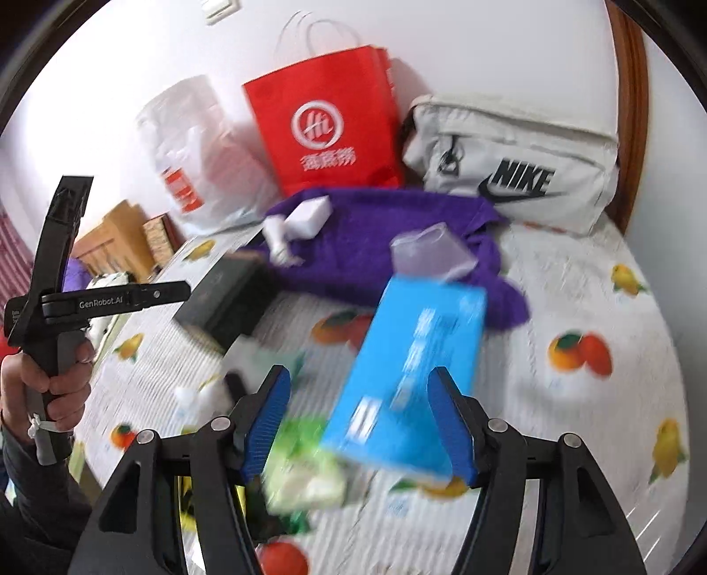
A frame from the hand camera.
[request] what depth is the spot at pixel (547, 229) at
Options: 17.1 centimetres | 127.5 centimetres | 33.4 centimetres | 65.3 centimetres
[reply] 33.4 centimetres
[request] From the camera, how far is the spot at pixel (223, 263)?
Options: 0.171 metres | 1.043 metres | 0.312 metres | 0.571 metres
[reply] 0.312 metres
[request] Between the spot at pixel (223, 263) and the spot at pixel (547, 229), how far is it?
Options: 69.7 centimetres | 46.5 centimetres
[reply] 46.5 centimetres
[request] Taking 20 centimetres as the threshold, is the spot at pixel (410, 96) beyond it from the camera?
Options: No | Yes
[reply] Yes
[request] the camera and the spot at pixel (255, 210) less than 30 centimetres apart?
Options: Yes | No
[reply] No
